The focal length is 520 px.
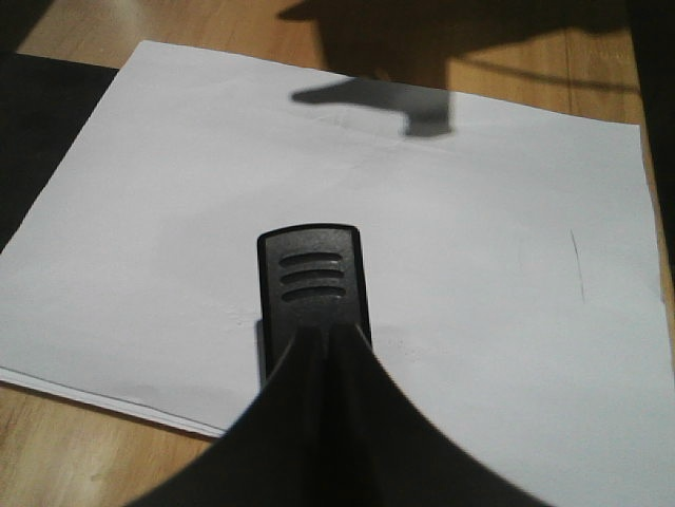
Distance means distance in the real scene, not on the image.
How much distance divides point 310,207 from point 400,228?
1.76 inches

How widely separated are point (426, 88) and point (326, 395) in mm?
242

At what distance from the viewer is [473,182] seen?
26.4cm

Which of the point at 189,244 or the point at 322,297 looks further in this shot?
the point at 189,244

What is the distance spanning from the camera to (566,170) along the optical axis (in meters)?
0.27

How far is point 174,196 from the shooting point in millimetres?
263

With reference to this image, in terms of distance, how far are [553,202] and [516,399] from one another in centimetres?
10.2

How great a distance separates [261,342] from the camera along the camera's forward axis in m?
0.22

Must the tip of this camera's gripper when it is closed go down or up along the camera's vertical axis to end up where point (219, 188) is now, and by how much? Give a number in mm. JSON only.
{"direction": "up", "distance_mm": 52}

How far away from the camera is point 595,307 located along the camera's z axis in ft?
0.75

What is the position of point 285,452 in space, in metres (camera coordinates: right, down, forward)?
(-0.005, 0.029, 0.070)

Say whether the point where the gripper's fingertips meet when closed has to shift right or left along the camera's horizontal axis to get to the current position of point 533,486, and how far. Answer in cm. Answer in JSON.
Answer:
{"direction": "right", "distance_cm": 7.4}

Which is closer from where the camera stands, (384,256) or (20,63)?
(384,256)

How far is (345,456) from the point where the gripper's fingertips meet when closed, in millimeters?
50

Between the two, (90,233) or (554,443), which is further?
(90,233)

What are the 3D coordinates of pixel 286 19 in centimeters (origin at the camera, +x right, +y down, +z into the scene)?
(-2.6, -13.7, 34.1)

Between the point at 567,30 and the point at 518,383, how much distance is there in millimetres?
234

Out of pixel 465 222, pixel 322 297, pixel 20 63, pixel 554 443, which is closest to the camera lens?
pixel 322 297

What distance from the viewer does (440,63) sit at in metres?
0.32

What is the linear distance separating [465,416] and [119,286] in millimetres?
157

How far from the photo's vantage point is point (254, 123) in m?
0.29

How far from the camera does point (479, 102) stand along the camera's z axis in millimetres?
295

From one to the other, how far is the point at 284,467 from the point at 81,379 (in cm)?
17.9

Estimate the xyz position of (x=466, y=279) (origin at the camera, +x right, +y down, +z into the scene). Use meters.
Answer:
(0.063, 0.021, 0.235)

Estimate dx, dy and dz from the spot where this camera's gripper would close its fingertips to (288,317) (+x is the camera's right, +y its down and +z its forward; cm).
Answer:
(-1.1, -0.7, 2.0)

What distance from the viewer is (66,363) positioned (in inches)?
8.62

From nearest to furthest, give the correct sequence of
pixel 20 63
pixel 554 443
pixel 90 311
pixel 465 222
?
pixel 554 443 → pixel 90 311 → pixel 465 222 → pixel 20 63
